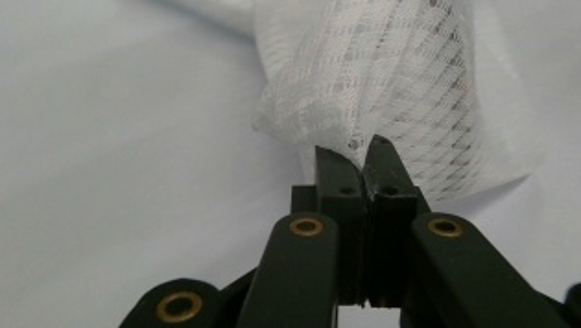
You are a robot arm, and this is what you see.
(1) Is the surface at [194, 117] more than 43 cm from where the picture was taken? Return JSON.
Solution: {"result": false}
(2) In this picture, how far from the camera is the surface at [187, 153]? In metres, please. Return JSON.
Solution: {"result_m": 0.176}
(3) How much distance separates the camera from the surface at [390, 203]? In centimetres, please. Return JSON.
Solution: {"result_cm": 8.3}
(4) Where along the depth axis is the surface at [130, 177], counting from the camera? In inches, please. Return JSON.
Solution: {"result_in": 6.5}
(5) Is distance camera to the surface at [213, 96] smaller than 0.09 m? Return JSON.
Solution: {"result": false}
